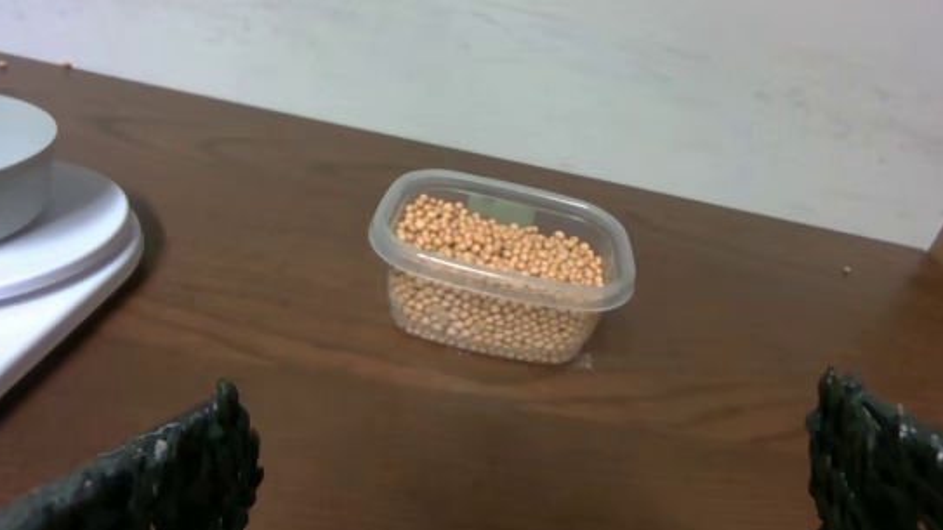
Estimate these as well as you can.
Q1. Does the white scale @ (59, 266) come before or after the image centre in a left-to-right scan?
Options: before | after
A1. before

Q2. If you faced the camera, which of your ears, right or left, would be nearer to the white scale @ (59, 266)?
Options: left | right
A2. right

